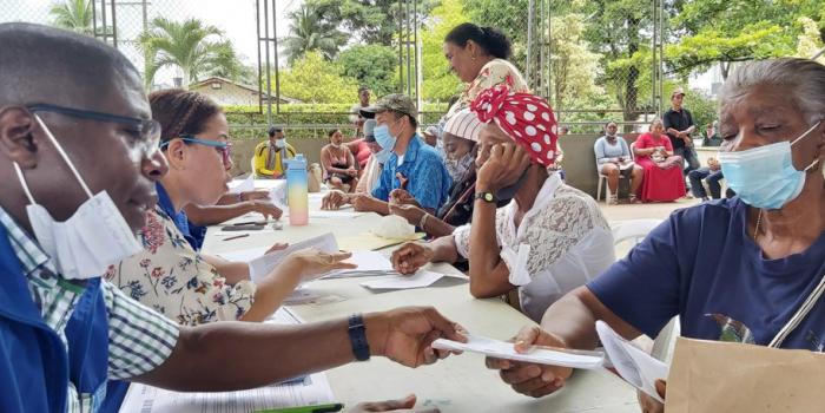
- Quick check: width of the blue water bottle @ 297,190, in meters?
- 0.061 meters
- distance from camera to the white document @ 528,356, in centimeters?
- 130.4 centimeters
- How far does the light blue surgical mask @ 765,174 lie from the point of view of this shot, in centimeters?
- 149.4 centimeters
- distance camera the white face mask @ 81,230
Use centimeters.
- 114.0 centimeters
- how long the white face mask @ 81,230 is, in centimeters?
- 16.7 centimeters
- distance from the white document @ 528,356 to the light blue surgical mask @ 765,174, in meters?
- 0.507 meters
